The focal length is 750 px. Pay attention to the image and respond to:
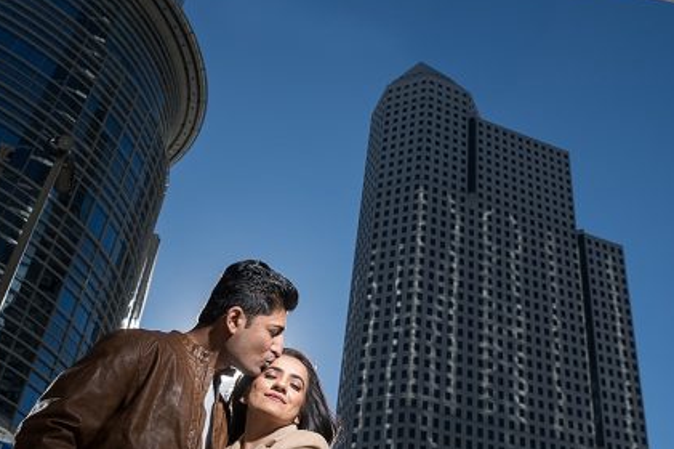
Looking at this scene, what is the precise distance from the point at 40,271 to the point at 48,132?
6.92 m

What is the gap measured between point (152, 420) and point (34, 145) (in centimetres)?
3997

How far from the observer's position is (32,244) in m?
39.8

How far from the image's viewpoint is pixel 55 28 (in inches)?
1728

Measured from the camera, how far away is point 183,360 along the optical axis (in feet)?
7.87

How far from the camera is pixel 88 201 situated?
144ft

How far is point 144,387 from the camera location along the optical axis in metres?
2.29

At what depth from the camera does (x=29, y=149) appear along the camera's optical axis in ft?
129

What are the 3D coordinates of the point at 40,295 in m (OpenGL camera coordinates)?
(-14.05, -3.66, -39.79)

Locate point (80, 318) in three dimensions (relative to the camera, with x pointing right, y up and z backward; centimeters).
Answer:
(-1314, -514, -4268)

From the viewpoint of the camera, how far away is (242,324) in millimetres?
2581

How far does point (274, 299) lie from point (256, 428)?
44cm

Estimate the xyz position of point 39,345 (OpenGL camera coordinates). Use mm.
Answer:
(-13853, -5963, -38843)

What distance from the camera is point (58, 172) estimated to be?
45.1 ft

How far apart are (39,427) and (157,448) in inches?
12.0

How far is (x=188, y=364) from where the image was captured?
2.41m
